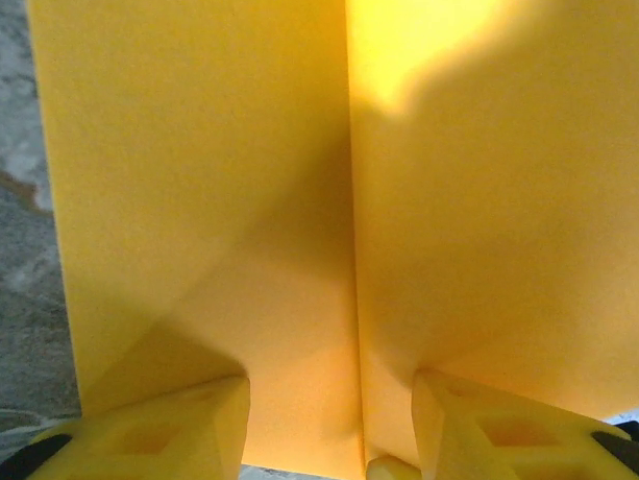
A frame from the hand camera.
(1) What's the z-distance of pixel (553,219) from the camera, in inches?
Solution: Pixel (553,219) sits about 2.9 inches away.
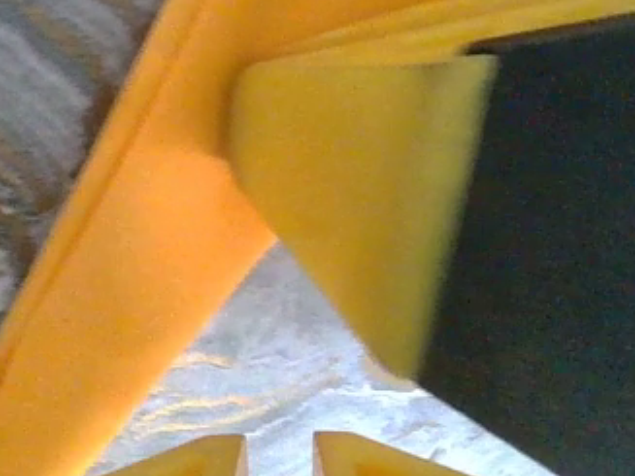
(2) What's the z-distance of pixel (311,82) from the camera, in inches?
Solution: Pixel (311,82) sits about 3.2 inches away.
